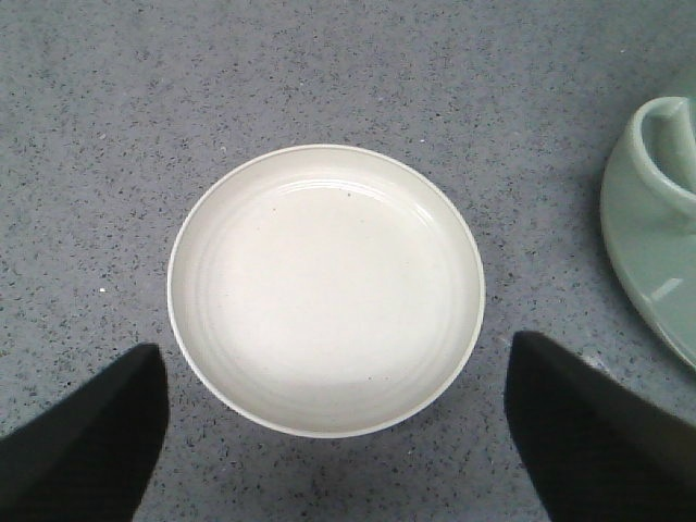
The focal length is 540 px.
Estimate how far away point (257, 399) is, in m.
0.302
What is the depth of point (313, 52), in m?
0.459
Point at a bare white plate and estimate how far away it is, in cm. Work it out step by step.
Pixel: (327, 287)
Edges: (166, 291), (485, 291)
Span in the image = 485 - 166 = 319 px
Actual span ≈ 19.1 cm
Depth = focal length × actual span / span in the image = 540 × 19.1 / 319 = 32.3 cm
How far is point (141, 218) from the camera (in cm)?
37.5
